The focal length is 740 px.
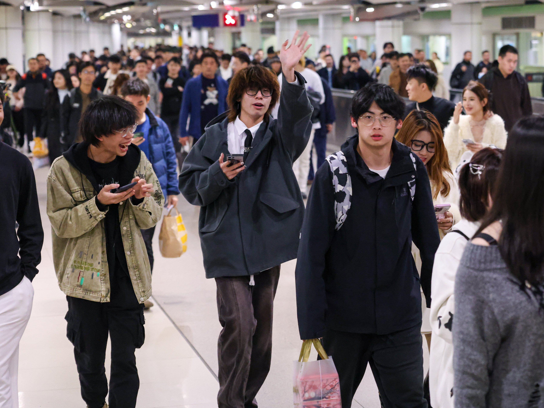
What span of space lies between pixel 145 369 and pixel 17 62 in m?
29.1

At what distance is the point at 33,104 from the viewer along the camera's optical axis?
14.5 m

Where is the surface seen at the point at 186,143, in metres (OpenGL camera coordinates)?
(-1.17, 0.83, -10.15)

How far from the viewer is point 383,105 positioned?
3.18m

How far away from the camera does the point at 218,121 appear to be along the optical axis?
13.4 feet

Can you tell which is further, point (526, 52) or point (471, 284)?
point (526, 52)

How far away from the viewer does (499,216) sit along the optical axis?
1.99 meters

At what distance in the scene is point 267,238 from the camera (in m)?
3.83

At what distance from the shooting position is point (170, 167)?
5.79m

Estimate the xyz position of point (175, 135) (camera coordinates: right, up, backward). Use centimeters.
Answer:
(-159, 112, -1221)

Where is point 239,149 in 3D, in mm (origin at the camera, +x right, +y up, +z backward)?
(-174, 291, -3944)

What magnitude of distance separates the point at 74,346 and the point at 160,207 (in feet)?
2.76

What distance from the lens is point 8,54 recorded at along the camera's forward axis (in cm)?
3142

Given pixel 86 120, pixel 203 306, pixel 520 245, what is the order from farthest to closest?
1. pixel 203 306
2. pixel 86 120
3. pixel 520 245

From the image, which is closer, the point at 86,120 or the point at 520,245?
the point at 520,245

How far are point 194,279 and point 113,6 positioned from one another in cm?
2039

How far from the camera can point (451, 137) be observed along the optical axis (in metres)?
5.91

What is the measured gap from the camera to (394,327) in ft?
10.3

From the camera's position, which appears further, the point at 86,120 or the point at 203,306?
the point at 203,306

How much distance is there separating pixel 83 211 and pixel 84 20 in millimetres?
33525

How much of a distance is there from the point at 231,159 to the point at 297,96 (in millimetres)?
466

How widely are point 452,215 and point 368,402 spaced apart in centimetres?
128

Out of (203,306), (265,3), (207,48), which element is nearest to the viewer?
(203,306)
